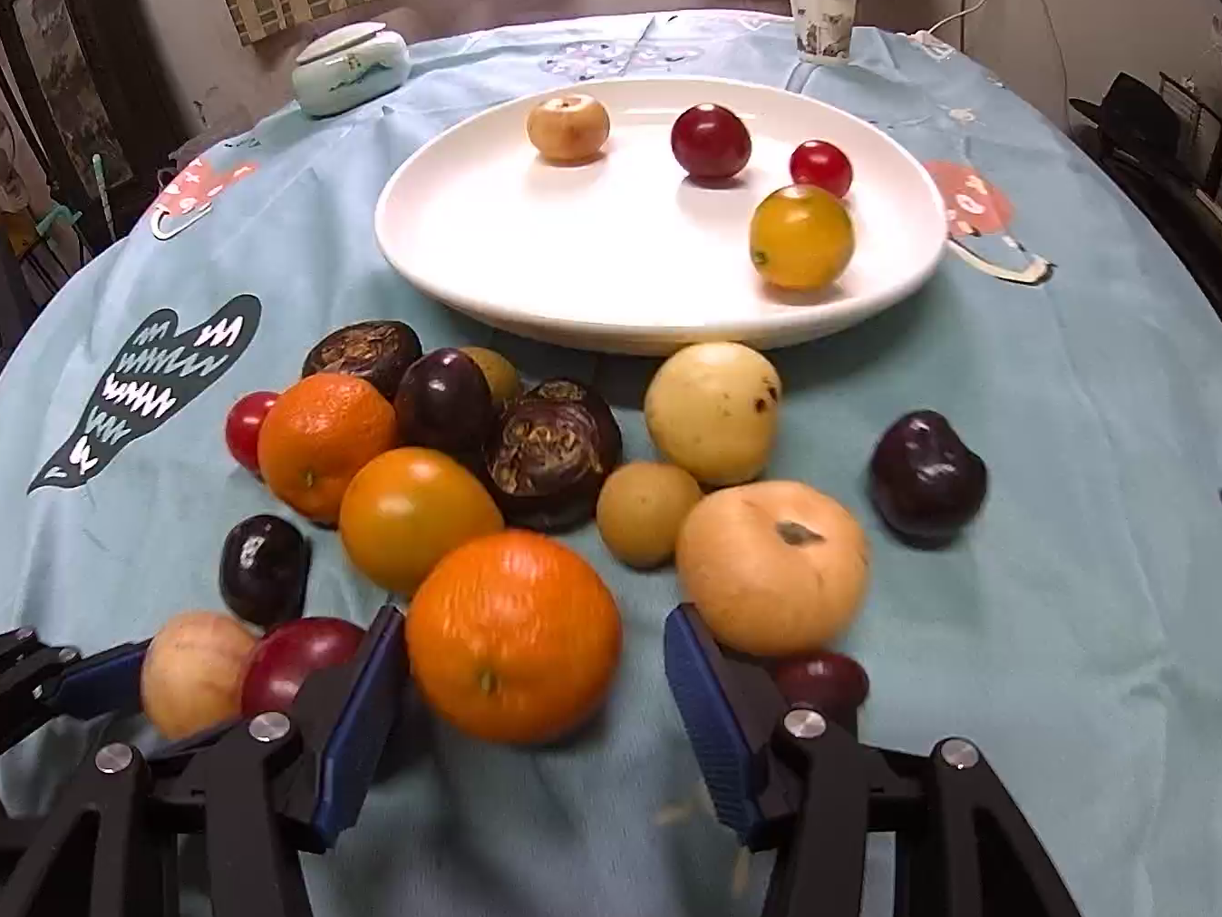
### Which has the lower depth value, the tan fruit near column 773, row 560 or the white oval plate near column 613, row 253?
The tan fruit.

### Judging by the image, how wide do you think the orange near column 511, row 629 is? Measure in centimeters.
4.4 centimeters.

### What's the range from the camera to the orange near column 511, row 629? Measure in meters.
0.101 meters.

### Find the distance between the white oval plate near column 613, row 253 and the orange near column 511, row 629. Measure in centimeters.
17.1 centimeters.

